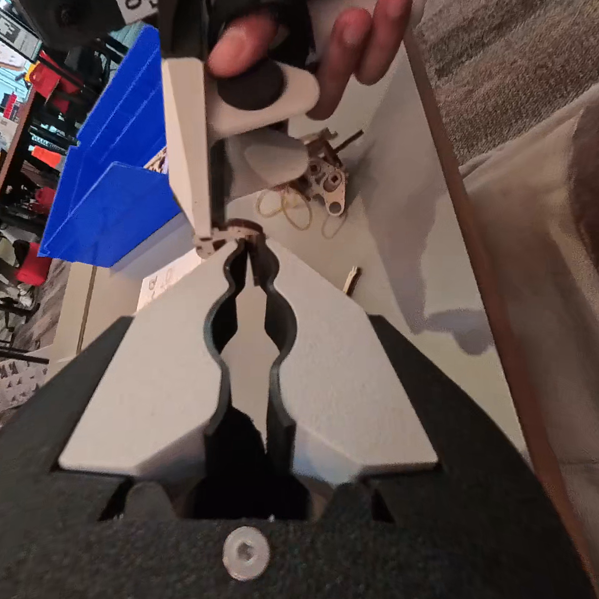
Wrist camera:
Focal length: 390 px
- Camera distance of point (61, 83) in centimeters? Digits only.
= 238.7
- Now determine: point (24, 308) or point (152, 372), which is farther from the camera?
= point (24, 308)
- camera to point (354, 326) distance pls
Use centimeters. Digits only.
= 9.6
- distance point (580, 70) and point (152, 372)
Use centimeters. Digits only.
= 106.9
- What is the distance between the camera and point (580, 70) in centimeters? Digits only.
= 83.7
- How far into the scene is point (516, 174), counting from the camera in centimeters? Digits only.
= 20.9
